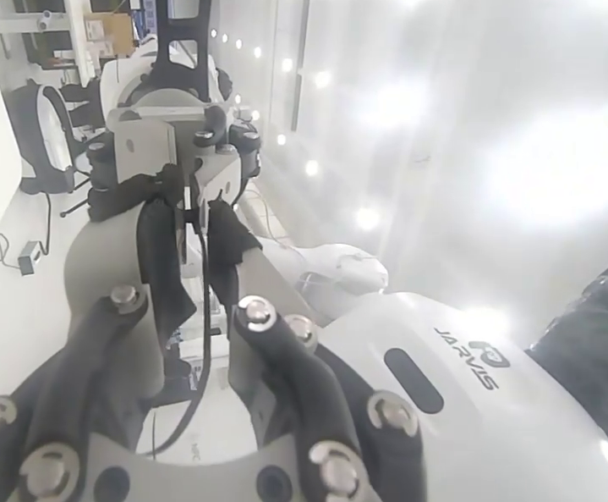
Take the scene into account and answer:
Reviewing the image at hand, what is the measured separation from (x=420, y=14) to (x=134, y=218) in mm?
5057

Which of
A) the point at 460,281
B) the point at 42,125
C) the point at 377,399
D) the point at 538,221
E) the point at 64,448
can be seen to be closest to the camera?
the point at 64,448

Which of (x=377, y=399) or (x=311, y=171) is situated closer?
(x=377, y=399)

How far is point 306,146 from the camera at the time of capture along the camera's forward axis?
5805 millimetres

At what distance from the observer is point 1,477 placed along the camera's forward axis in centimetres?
5.4

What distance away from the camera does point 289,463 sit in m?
0.07

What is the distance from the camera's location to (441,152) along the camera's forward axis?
4454mm

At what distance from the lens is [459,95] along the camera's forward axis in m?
4.23

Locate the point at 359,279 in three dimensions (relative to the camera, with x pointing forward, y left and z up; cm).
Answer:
(61.0, -7.1, -3.8)

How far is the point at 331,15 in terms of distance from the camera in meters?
5.10

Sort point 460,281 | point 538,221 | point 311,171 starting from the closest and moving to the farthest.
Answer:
1. point 538,221
2. point 460,281
3. point 311,171

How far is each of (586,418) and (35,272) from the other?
107.76 inches

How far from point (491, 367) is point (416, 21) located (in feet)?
15.81

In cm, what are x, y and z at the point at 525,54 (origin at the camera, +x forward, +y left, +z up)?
(379.3, -183.2, 175.0)

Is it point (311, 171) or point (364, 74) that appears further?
point (311, 171)

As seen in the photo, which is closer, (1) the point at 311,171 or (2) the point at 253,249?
(2) the point at 253,249

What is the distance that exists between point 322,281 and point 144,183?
0.51 m

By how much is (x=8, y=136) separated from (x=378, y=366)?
0.68 m

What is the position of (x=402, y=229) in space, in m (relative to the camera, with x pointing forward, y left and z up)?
(4.927, -1.061, 0.290)

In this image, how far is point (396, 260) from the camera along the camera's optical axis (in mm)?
5060

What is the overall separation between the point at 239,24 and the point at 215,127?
7120 mm

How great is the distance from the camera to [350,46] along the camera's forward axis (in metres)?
4.97

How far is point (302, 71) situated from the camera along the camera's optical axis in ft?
18.52
